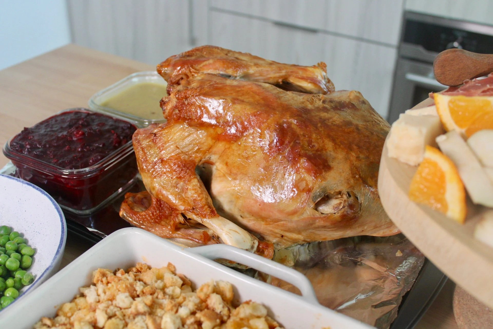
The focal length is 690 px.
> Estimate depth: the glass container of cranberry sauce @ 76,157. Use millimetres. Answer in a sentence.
The glass container of cranberry sauce @ 76,157 lies at roughly 829 mm from the camera.
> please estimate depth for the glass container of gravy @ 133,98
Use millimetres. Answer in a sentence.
From where the picture was taken, the glass container of gravy @ 133,98 is about 1089 mm away.
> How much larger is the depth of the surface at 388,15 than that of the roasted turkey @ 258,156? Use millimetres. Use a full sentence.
The depth of the surface at 388,15 minus the depth of the roasted turkey @ 258,156 comes out to 711 mm.
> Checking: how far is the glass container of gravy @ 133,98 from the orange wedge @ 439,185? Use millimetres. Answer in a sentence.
The distance of the glass container of gravy @ 133,98 from the orange wedge @ 439,185 is about 658 mm.
